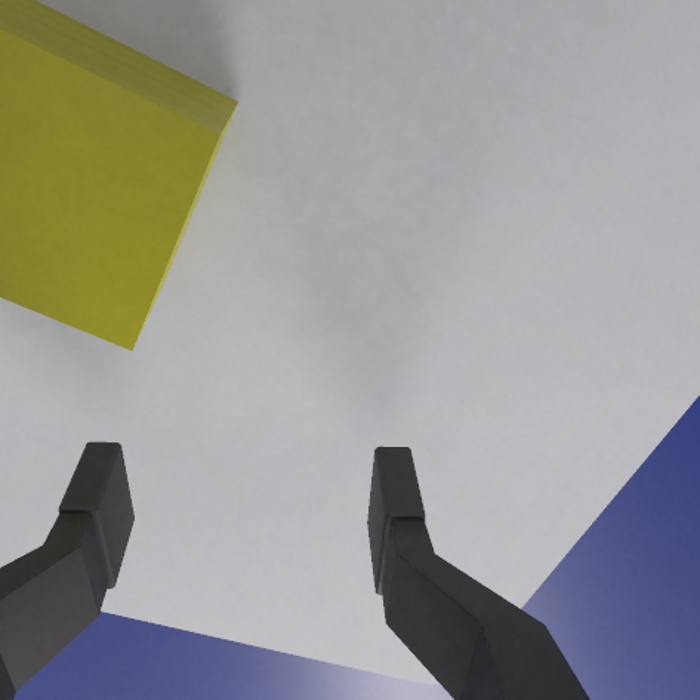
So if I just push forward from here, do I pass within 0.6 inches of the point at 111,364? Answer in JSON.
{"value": false}
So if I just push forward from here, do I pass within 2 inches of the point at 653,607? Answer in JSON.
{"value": false}
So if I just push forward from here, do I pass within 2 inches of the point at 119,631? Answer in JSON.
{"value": false}
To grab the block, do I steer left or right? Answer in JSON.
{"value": "left"}
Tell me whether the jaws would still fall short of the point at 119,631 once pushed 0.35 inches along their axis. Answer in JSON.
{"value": true}
